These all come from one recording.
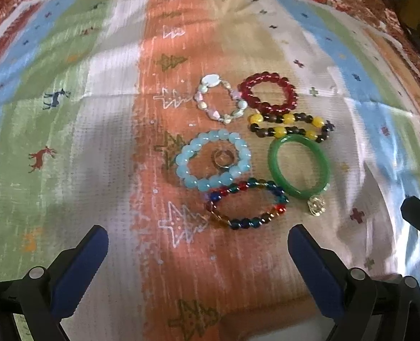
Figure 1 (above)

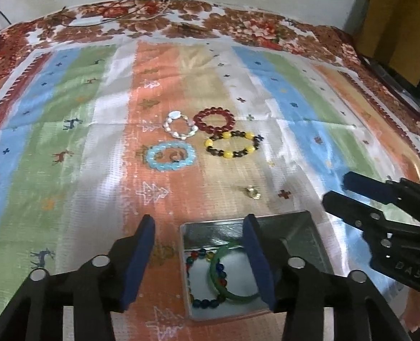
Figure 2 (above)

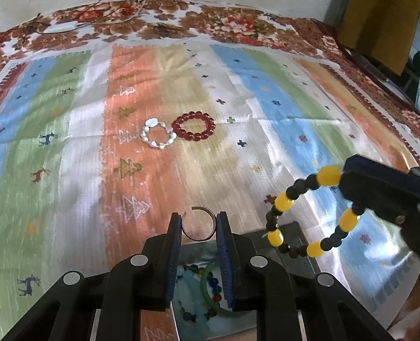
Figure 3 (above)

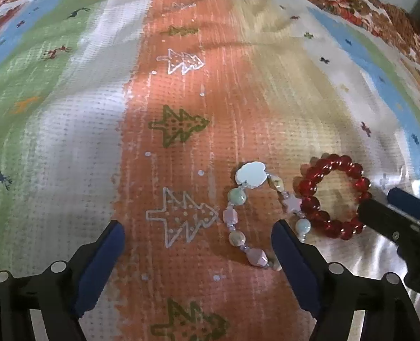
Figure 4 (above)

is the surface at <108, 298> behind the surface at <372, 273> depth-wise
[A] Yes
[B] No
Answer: B
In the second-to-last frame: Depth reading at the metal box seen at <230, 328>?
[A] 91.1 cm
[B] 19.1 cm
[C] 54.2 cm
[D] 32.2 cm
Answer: B
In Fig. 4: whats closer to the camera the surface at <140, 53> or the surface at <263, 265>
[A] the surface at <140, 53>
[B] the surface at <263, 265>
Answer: B
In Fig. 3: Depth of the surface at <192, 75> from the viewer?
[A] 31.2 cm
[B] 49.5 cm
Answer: B
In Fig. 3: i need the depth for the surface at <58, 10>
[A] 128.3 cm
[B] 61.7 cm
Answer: B
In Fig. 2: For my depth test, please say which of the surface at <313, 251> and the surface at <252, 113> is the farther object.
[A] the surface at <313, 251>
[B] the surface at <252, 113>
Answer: B
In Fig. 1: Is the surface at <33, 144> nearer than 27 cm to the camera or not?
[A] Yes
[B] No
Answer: A
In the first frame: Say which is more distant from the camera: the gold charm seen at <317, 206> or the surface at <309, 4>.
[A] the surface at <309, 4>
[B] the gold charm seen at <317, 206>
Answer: A
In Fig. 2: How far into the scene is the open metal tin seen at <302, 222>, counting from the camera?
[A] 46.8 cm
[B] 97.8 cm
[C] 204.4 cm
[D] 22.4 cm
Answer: D
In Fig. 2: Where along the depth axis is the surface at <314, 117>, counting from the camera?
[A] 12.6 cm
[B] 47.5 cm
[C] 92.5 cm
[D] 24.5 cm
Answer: B
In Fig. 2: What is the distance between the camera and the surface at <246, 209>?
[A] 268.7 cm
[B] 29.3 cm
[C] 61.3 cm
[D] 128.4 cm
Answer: B
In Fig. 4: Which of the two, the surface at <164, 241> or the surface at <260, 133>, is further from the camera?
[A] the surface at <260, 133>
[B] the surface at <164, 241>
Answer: A
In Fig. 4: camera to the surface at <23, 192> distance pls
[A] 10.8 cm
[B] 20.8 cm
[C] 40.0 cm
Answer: A
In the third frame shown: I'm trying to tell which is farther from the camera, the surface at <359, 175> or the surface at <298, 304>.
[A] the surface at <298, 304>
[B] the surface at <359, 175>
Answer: B
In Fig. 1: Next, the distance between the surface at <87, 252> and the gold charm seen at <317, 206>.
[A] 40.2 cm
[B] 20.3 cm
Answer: B
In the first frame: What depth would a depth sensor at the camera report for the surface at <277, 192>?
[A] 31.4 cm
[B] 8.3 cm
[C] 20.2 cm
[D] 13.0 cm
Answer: C
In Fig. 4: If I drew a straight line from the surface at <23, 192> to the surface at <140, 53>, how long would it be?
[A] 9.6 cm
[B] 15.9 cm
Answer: B
